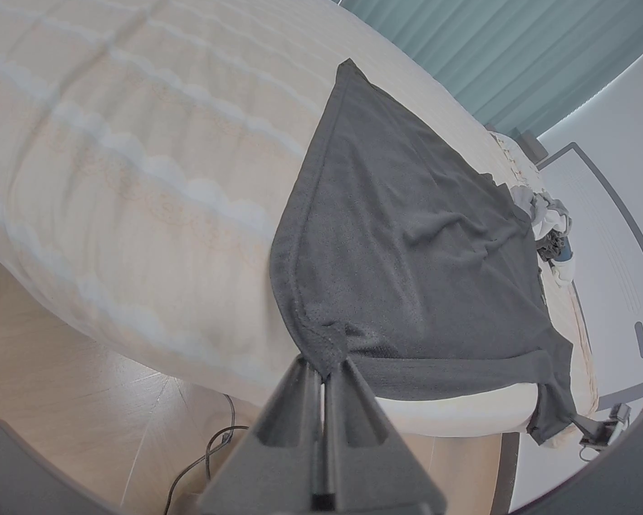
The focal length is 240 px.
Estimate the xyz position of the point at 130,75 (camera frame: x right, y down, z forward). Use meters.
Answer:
(-0.143, -0.131, 0.112)

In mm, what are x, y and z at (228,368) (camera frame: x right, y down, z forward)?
(-47, 57, 111)

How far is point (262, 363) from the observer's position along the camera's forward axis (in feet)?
0.381

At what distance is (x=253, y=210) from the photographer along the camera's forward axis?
0.431ft

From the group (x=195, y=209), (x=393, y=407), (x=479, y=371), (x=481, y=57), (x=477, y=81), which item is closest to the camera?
(x=195, y=209)

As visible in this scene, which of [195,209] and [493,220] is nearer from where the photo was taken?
[195,209]

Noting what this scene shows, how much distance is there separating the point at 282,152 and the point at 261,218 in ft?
0.199

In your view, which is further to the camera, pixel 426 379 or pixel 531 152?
pixel 531 152

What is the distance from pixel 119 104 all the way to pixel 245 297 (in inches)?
5.90

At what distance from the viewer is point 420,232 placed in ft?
0.647

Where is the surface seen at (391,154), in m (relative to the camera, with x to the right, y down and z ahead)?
(0.074, -0.107, 0.228)

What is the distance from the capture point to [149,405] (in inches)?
13.81

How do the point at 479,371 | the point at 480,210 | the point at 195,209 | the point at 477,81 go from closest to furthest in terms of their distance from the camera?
the point at 195,209 → the point at 479,371 → the point at 480,210 → the point at 477,81

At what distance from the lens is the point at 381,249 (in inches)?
6.72

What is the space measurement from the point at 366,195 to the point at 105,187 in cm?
17.5

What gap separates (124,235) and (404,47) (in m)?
1.708

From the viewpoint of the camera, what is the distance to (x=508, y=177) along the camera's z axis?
2.511 ft

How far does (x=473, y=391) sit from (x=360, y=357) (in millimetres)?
143

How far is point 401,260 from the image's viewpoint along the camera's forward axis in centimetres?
17.5

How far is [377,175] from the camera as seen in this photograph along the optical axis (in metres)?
0.200

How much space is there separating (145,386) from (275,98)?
20.80 inches

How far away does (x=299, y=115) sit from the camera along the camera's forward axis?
18.9 centimetres

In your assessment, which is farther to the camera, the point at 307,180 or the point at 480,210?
the point at 480,210
